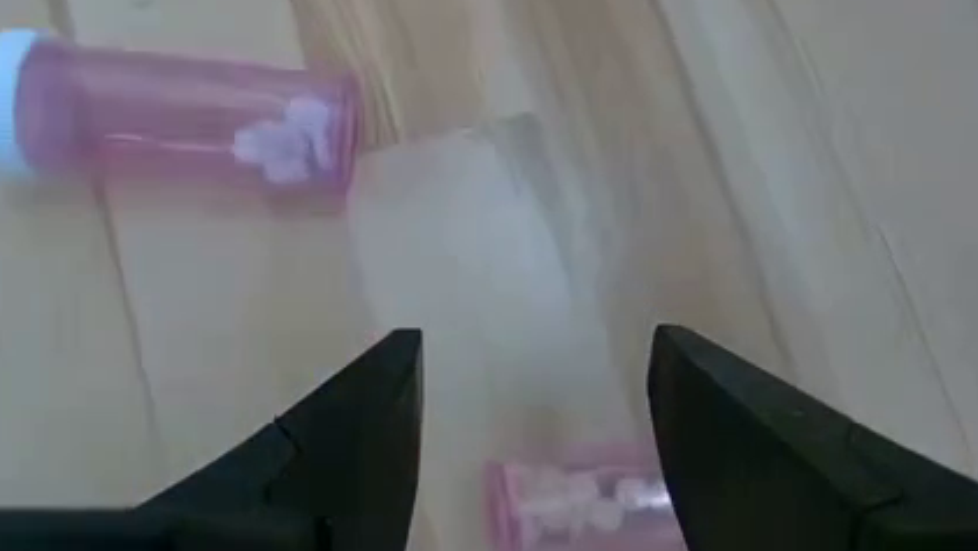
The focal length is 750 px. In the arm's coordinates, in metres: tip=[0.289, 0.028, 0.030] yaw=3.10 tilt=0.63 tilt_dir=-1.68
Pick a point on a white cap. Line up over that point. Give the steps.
White cap: at (1, 61)
Where the gripper would land: (512, 378)
Offset right in the picture ≈ -0.089 m
Offset up in the picture ≈ 0.048 m
Picture right, in the arm's axes = (cos(yaw), sin(yaw)) = (cos(3.10), sin(3.10)) = (-0.999, 0.042)
Picture up, in the arm's axes = (-sin(yaw), cos(yaw)) = (-0.042, -0.999)
Move = offset right · picture right + offset up · picture up = -0.089 · (-0.999, 0.042) + 0.048 · (-0.042, -0.999) = (0.087, -0.052) m
Goal = tip + move = (0.289, 0.028) + (0.087, -0.052) = (0.376, -0.024) m
Distance to move = √(0.087² + (-0.052)²) = 0.101 m
Lined up already (within 0.02 m)? 0.101 ≥ 0.02, so no
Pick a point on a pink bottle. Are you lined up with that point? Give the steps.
Pink bottle: at (82, 110)
Where the gripper would land: (512, 378)
Offset right in the picture ≈ -0.081 m
Offset up in the picture ≈ 0.045 m
Picture right, in the arm's axes = (cos(yaw), sin(yaw)) = (cos(3.10), sin(3.10)) = (-0.999, 0.042)
Picture up, in the arm's axes = (-sin(yaw), cos(yaw)) = (-0.042, -0.999)
Move = offset right · picture right + offset up · picture up = -0.081 · (-0.999, 0.042) + 0.045 · (-0.042, -0.999) = (0.079, -0.048) m
Goal = tip + move = (0.289, 0.028) + (0.079, -0.048) = (0.368, -0.020) m
Distance to move = √(0.079² + (-0.048)²) = 0.092 m
Lined up (within 0.02 m)? 0.092 ≥ 0.02, so no
